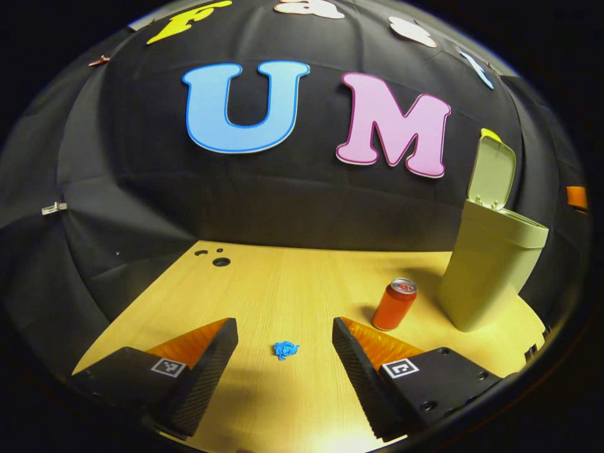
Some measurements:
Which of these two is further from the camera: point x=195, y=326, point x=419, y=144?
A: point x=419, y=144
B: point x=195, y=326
A
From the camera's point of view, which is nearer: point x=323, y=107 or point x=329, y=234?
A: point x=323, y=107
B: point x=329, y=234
A
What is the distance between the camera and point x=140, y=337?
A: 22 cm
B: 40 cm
A
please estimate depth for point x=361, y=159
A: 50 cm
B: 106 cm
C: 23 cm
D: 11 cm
A
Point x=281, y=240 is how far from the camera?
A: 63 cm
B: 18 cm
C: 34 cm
A
